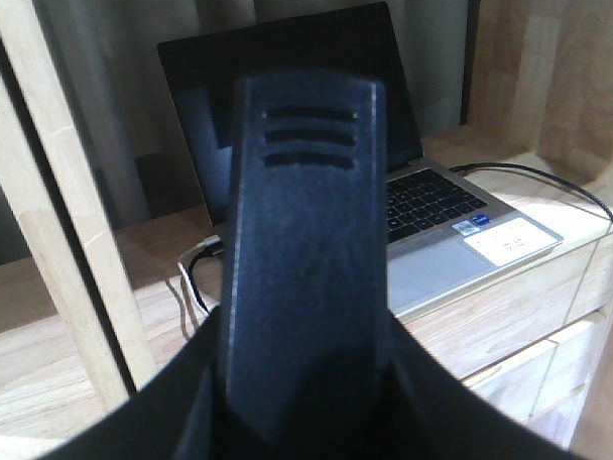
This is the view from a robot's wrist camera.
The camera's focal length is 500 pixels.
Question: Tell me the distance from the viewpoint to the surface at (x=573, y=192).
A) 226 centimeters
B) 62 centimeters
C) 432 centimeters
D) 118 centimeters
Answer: B) 62 centimeters

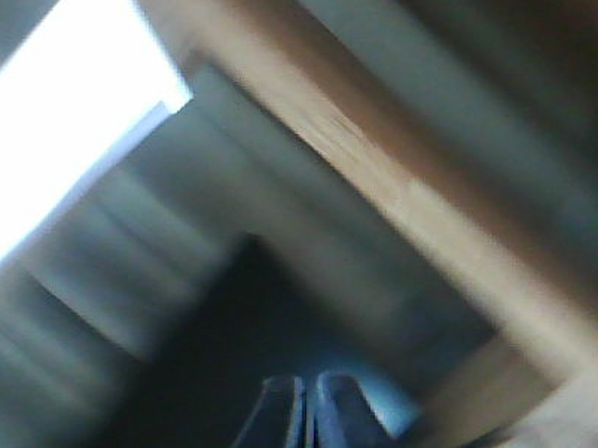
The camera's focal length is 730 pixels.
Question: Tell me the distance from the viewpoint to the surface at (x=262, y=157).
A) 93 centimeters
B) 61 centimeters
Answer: A) 93 centimeters

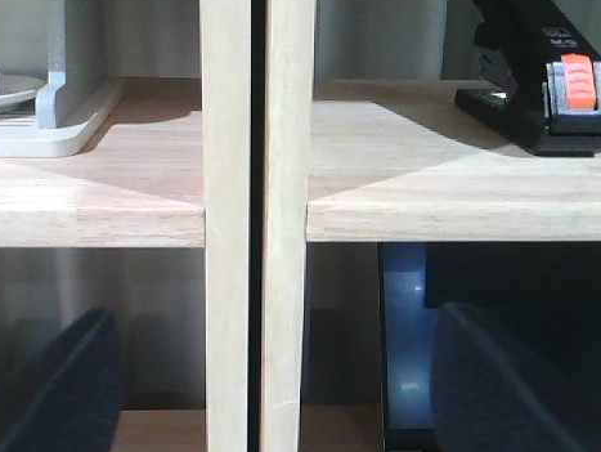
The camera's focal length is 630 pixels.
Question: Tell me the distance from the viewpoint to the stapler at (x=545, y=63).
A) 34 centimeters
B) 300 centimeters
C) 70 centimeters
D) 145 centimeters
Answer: A) 34 centimeters

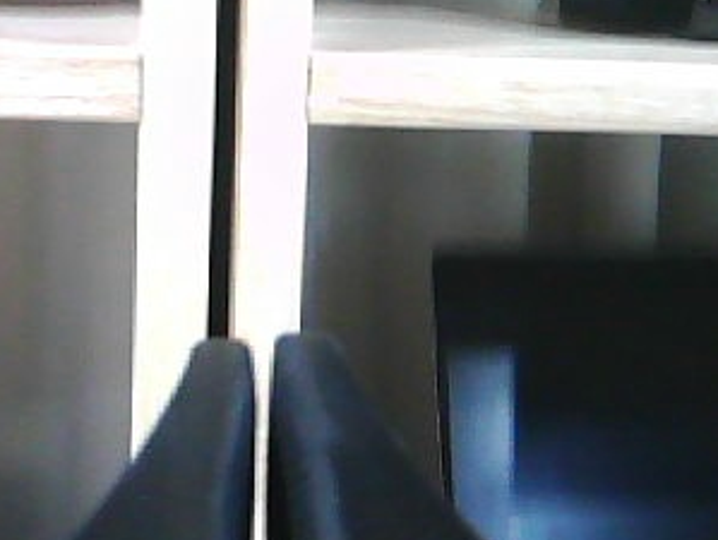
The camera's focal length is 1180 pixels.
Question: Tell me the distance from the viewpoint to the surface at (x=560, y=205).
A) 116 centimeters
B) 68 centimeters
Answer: B) 68 centimeters

